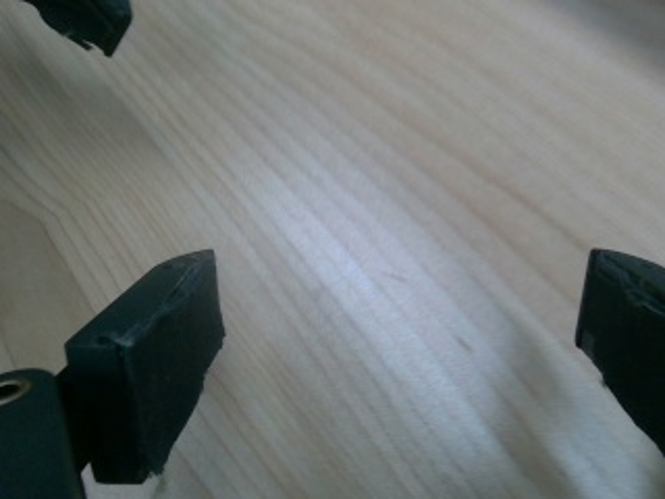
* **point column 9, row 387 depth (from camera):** 0.065 m
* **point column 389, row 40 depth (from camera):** 0.168 m
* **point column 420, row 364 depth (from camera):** 0.114 m
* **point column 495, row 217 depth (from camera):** 0.132 m
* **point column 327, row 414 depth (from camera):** 0.111 m
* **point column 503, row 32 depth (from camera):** 0.167 m
